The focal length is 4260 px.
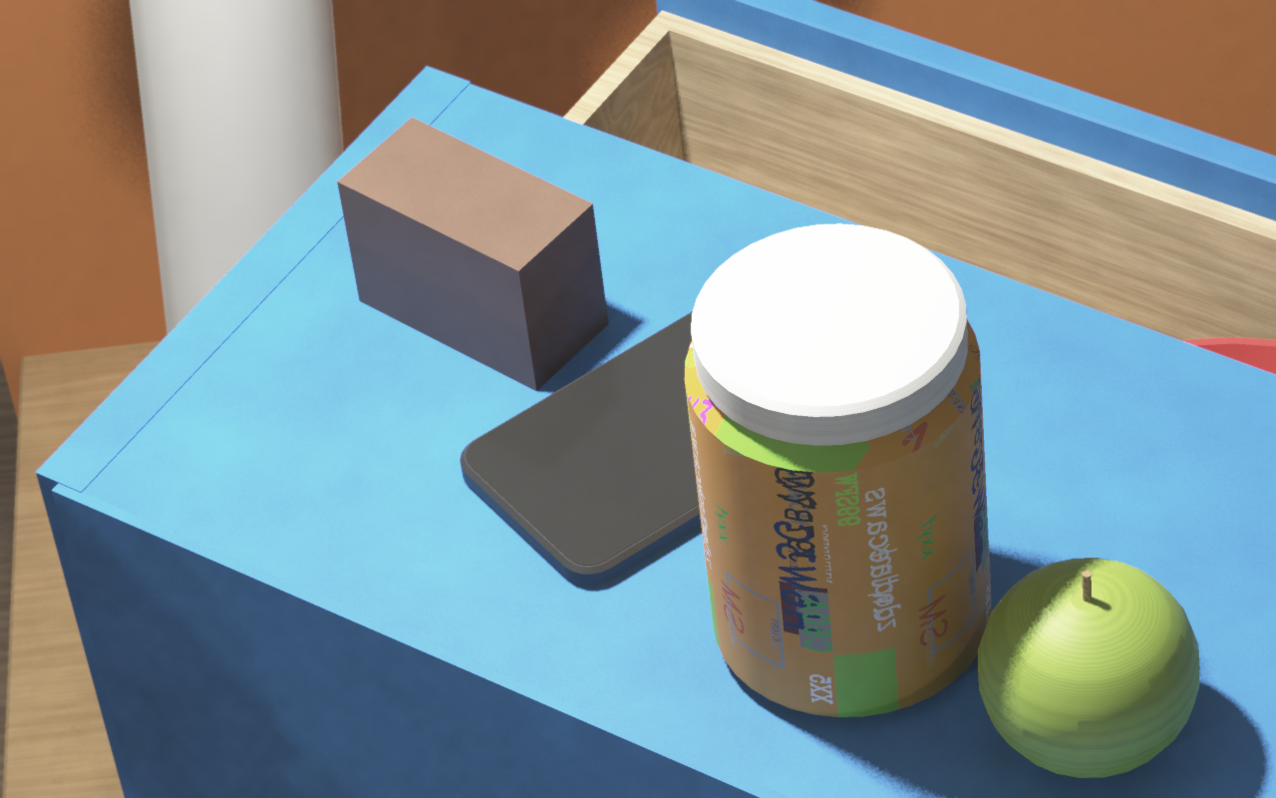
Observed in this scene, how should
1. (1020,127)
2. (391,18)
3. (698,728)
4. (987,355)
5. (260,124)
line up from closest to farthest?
1. (698,728)
2. (987,355)
3. (1020,127)
4. (260,124)
5. (391,18)

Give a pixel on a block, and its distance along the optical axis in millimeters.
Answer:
(475, 252), 1302 millimeters

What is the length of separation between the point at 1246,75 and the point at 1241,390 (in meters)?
0.883

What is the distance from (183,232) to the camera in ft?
5.713

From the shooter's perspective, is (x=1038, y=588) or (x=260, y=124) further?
(x=260, y=124)

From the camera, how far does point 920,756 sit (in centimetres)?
121.1

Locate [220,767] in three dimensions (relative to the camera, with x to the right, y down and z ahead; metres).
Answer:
(-0.135, 0.119, 1.374)

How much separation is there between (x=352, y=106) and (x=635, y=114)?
0.644 m

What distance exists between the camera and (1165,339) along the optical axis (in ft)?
4.332

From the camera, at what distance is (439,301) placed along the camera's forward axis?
1333 millimetres

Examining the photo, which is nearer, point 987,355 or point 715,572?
point 715,572

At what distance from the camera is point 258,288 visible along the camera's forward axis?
54.05 inches

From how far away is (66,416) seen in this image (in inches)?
86.66

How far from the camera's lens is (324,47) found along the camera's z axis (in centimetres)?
170.6

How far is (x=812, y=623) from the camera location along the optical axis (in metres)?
1.190

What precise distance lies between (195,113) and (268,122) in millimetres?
29

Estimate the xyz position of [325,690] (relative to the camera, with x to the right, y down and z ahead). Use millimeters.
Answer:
(-96, 89, 1304)

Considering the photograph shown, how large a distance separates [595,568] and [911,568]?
12.3 centimetres
